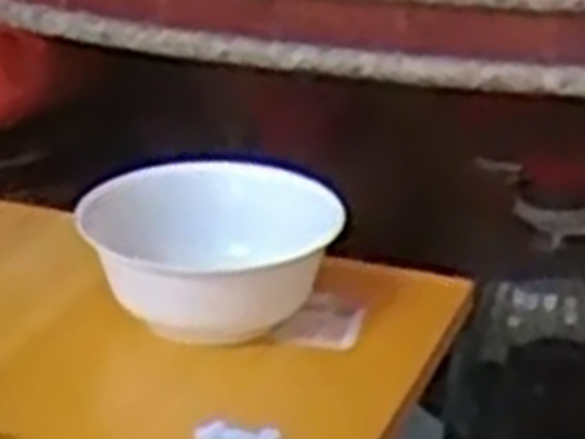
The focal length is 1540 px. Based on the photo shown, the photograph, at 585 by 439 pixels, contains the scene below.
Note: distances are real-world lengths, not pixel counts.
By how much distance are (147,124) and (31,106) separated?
4.23 inches

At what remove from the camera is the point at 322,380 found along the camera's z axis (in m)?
0.650

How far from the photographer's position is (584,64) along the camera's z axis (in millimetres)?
854

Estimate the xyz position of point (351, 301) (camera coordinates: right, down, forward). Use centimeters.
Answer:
(2.6, 3.7, 70.2)

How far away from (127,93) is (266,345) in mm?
662

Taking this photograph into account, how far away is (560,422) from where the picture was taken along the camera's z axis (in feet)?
4.178

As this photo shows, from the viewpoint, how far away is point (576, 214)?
1.182 m

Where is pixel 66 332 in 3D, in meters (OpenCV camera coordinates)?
(-0.101, 0.051, 0.683)

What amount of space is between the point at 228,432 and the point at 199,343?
0.069 metres

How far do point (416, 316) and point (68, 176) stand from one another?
0.664m

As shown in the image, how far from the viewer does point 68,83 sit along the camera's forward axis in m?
1.280

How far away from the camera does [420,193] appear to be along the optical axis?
139.3 centimetres

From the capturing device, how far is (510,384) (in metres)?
1.267

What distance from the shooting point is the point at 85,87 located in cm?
129.0

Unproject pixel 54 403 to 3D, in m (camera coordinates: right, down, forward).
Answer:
(-0.098, 0.076, 0.628)

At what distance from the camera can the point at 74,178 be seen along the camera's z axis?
4.290 ft
